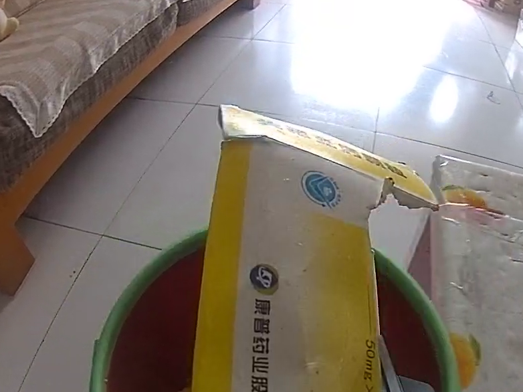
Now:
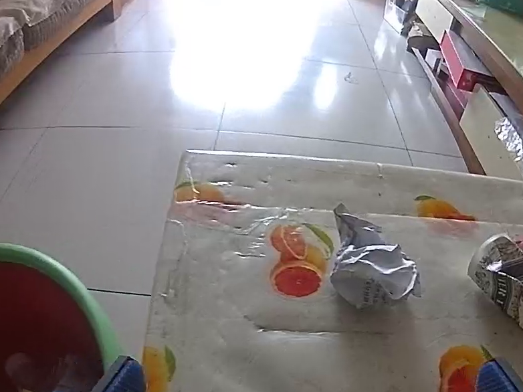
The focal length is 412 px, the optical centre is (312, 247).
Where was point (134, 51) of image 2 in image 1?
[275, 40]
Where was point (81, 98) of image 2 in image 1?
[229, 80]
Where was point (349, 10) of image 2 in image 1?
[482, 27]
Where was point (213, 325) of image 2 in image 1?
[503, 318]
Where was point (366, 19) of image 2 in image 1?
[497, 37]
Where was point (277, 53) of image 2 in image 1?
[421, 62]
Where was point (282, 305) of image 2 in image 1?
out of view
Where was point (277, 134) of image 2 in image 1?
[431, 143]
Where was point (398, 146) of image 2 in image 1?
out of view
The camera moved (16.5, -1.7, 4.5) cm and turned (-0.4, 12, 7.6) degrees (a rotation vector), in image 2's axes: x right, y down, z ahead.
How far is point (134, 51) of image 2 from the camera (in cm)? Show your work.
Match in image 1: (275, 40)
Lens distortion: too large to triangulate
Depth: about 147.5 cm
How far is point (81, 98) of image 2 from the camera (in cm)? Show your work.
Match in image 1: (229, 80)
Lens distortion: too large to triangulate
Depth: about 119.4 cm
